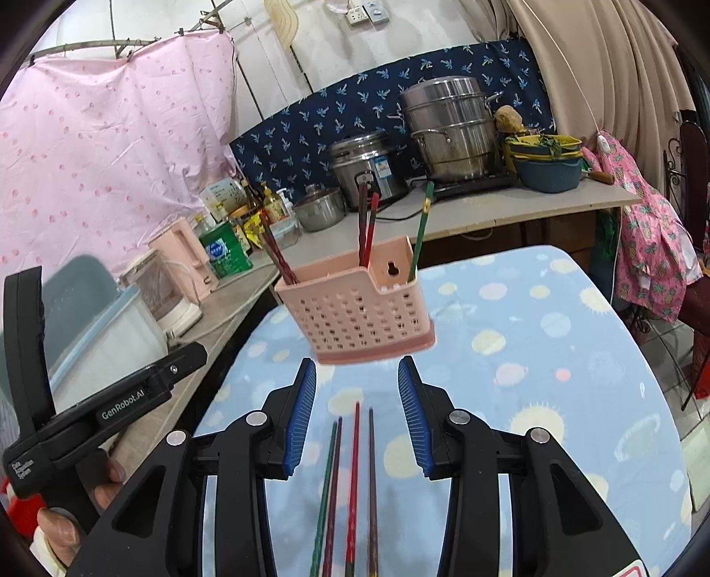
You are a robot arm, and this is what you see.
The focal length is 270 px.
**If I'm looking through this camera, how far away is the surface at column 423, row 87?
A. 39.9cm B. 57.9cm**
B

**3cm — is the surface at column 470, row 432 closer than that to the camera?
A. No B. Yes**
A

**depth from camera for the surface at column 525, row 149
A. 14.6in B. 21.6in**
B

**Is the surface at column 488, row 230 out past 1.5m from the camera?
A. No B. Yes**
A

